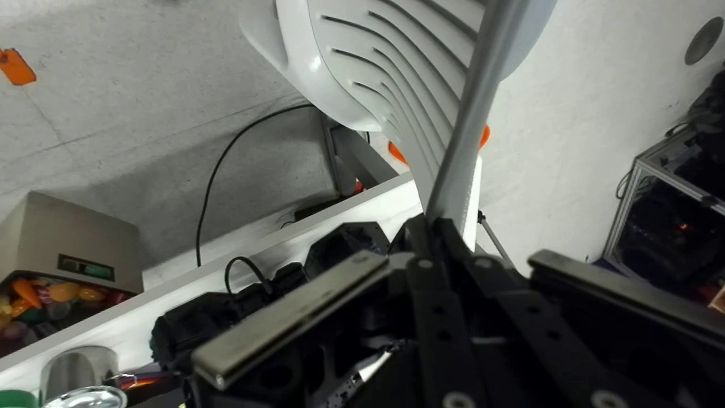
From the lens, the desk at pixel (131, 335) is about 0.586 m away.
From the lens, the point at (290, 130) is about 1.232 m away.
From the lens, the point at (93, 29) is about 0.876 m away.
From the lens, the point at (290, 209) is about 1.410 m away.
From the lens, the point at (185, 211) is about 1.227 m away.
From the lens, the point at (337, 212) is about 0.647 m away.
